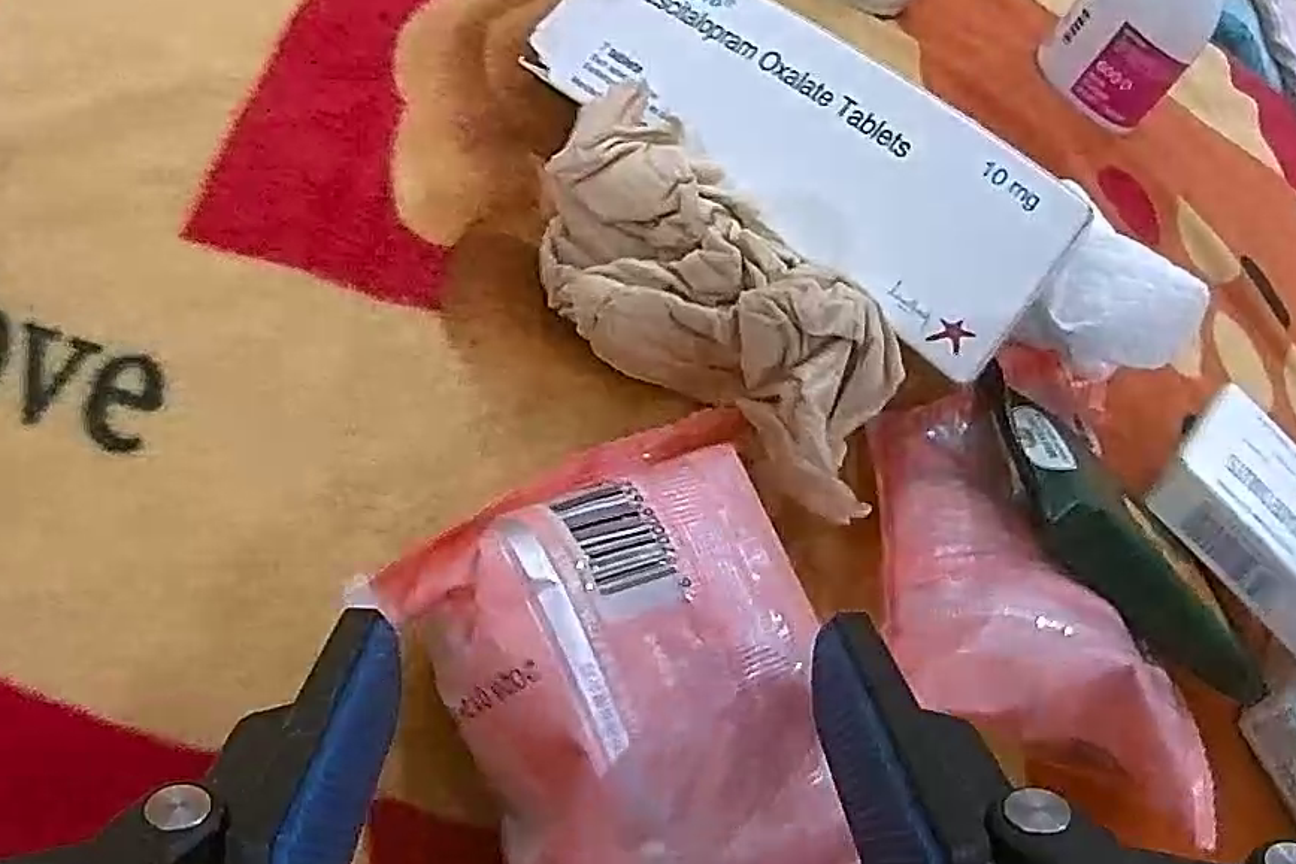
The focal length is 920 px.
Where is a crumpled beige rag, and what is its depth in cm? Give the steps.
Location: (708, 306)
Endpoints: (552, 156), (853, 439)
Span in the image = √((853 − 552)² + (439 − 156)²) = 413 px
True span ≈ 7.2 cm
Depth = focal length × true span / span in the image = 920 × 7.2 / 413 = 16.0 cm
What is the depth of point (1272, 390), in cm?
25.5
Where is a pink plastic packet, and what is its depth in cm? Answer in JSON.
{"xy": [633, 694], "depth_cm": 11.5}
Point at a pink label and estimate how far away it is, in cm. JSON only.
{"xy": [1128, 84], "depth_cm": 28.3}
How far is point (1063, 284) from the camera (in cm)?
16.4
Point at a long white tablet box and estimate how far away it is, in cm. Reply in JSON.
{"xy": [812, 142], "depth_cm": 16.8}
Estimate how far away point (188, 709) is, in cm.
12.1
